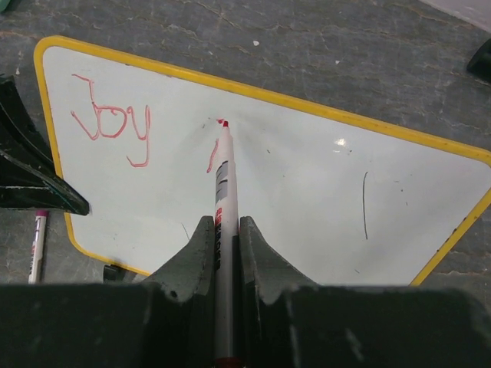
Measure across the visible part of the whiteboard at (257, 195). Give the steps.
Real span ≈ 29.9 cm
Edge pixels: (51, 141), (451, 246)
Span in pixels = √((451 - 51)² + (246 - 141)²) = 414 px
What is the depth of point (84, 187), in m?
0.28
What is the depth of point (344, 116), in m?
0.19
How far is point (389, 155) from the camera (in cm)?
19.4
